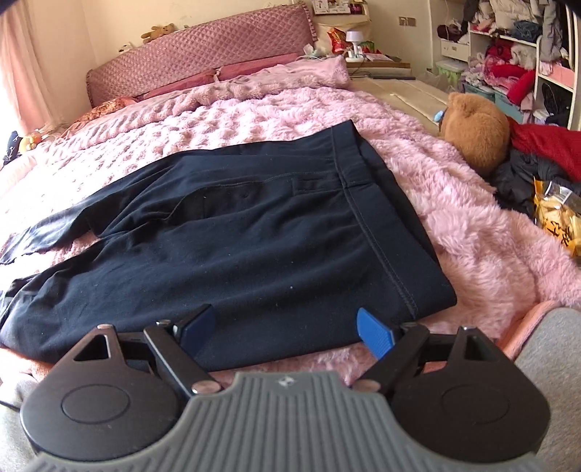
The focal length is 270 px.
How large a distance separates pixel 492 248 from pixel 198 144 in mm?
600

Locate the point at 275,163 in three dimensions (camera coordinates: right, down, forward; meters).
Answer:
(-0.017, -0.119, 0.381)

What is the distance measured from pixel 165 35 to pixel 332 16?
4.775 feet

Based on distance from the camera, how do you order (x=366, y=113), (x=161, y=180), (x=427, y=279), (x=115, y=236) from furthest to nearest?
(x=366, y=113) → (x=161, y=180) → (x=115, y=236) → (x=427, y=279)

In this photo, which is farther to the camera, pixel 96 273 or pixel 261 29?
pixel 261 29

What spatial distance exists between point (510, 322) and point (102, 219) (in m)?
0.585

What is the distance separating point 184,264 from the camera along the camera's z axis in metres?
0.290

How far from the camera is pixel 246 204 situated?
327mm

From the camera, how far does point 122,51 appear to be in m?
1.756

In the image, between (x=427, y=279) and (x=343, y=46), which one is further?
(x=343, y=46)

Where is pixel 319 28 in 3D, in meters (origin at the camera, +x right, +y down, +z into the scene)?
(0.255, -1.723, 1.643)

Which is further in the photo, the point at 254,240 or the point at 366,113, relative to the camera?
the point at 366,113

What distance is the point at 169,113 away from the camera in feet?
3.040

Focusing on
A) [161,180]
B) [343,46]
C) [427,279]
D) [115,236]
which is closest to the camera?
[427,279]

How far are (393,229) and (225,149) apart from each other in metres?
0.357

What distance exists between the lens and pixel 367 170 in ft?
1.017

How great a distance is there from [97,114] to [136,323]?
216.6cm

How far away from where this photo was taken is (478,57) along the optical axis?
1414mm

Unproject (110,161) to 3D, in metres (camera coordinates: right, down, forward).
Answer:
(-0.542, -0.261, 0.684)

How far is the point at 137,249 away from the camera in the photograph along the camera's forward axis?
12.91 inches

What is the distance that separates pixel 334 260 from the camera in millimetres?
235

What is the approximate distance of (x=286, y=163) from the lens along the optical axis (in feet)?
1.219

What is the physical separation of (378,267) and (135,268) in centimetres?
27.8
